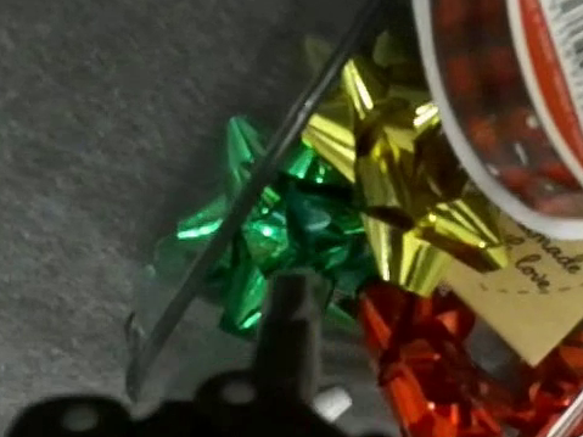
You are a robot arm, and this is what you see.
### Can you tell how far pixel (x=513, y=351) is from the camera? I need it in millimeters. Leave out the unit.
249

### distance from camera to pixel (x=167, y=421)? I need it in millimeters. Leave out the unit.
119

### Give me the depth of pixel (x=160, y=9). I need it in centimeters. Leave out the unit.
22.1

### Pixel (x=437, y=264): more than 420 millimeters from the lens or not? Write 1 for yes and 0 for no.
0

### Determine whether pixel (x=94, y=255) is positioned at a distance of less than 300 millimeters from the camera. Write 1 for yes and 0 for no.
1

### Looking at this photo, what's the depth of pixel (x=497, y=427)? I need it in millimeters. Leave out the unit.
243

